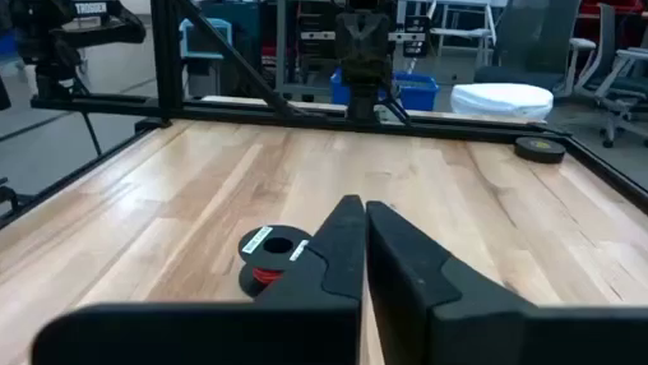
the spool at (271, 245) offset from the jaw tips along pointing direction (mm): 212
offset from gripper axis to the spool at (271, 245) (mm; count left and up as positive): (59, -154)
